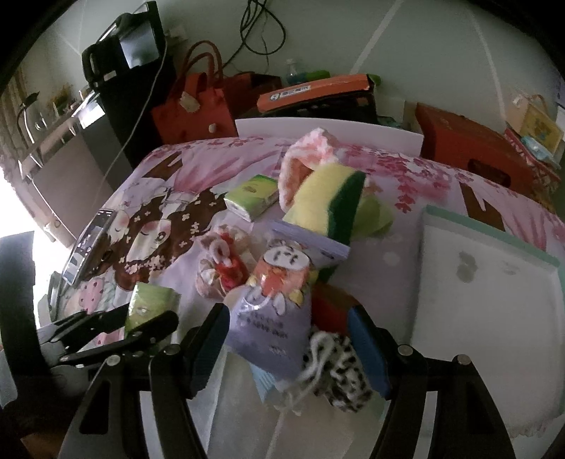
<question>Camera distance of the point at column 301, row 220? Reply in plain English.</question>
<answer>The point at column 301, row 220 has a depth from the camera of 154 millimetres.</answer>
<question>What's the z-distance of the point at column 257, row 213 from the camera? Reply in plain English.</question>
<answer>The point at column 257, row 213 has a depth from the camera of 263 millimetres.</answer>
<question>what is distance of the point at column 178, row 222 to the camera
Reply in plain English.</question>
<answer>The estimated depth of the point at column 178, row 222 from the camera is 281 millimetres.</answer>
